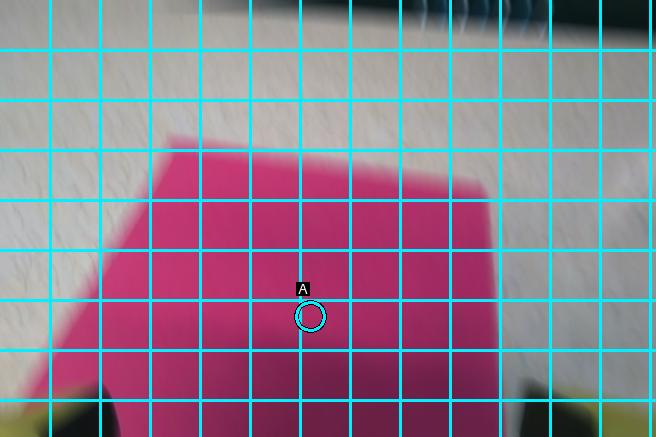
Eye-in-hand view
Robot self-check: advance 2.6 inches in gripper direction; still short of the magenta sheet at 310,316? Yes.
